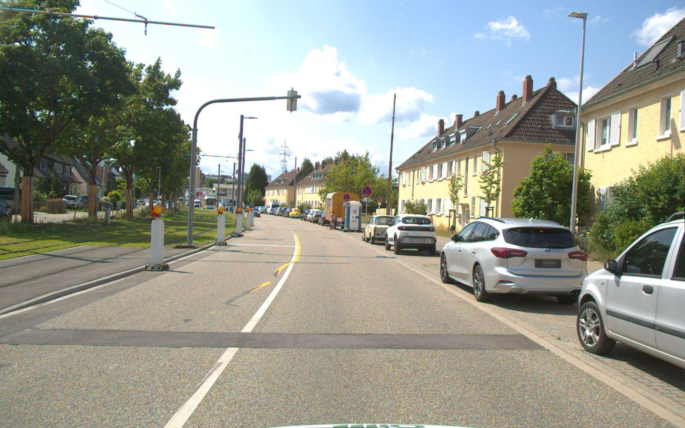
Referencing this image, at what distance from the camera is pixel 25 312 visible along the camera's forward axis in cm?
832

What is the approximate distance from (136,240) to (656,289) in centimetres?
2266

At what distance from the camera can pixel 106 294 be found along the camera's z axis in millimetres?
10134

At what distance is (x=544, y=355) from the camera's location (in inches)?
252

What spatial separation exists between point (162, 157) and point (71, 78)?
34.5 meters

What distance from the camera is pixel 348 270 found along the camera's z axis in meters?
15.1

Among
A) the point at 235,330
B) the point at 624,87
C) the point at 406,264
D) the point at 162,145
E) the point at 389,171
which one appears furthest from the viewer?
the point at 162,145

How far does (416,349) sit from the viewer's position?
6504 mm

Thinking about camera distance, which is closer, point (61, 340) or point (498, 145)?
point (61, 340)

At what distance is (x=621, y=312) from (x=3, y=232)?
2332 cm

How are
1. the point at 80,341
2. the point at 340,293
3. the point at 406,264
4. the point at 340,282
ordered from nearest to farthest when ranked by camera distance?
the point at 80,341 < the point at 340,293 < the point at 340,282 < the point at 406,264

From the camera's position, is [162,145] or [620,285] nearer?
[620,285]

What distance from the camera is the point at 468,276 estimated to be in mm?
11466

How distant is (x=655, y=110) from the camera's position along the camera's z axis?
68.8 feet

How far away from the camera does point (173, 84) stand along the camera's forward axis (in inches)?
1870

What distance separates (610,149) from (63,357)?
2324cm

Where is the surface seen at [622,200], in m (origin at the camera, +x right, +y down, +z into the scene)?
(9.15, -0.30, 19.18)

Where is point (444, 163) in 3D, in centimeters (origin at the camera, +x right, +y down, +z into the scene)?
(817, -383, 4880)

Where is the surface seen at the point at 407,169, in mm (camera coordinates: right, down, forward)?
(6358, -4167, 61970)

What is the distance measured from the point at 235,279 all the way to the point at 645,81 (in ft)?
57.7

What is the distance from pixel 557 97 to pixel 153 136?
110 feet

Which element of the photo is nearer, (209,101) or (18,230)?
(209,101)

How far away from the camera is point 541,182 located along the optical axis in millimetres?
25283
